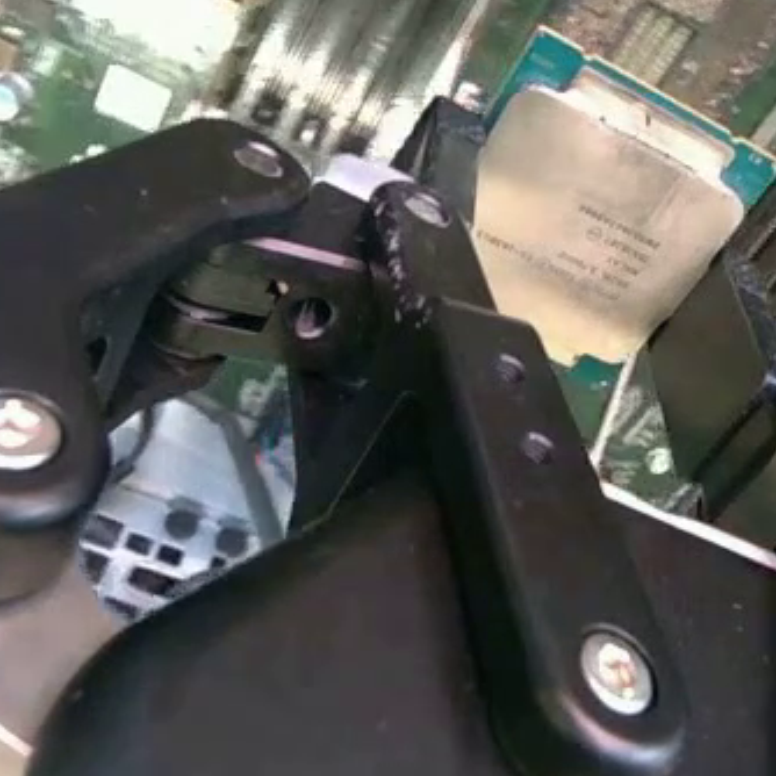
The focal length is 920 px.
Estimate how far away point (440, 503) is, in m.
0.08
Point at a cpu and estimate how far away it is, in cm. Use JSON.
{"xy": [607, 198], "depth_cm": 14.6}
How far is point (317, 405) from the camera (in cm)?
11.0
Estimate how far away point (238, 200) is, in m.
0.10
